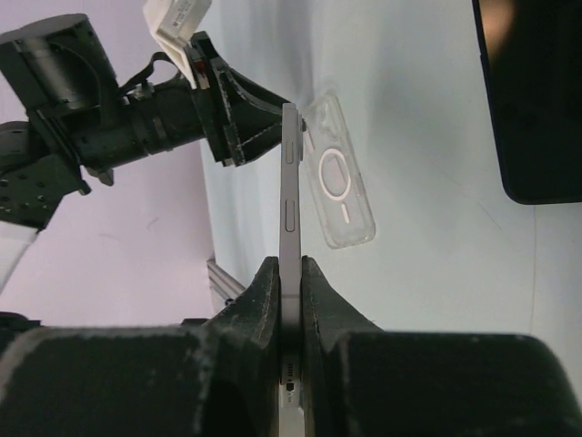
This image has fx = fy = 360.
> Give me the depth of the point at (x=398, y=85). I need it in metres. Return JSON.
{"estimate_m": 0.28}
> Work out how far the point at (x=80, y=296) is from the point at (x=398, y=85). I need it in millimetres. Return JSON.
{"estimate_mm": 763}
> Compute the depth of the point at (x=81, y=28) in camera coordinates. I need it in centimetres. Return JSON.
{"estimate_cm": 26}
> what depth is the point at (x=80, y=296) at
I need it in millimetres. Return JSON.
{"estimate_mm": 756}
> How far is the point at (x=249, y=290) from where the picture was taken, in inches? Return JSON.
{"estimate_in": 4}
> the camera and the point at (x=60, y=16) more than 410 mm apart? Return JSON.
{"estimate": false}
